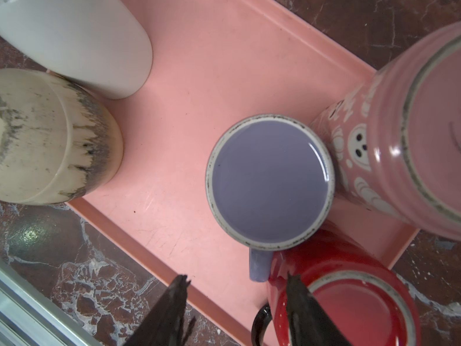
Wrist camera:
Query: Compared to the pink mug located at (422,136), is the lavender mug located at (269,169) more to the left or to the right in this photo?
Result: left
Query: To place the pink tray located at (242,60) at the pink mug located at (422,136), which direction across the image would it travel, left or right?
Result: right
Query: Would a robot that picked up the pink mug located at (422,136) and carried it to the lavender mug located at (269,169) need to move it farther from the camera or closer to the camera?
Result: farther
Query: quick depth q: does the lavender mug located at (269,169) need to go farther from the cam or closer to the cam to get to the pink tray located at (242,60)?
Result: farther
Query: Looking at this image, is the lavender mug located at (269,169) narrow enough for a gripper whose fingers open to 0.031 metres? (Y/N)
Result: N.
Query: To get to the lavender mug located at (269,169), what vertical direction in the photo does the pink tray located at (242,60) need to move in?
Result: down
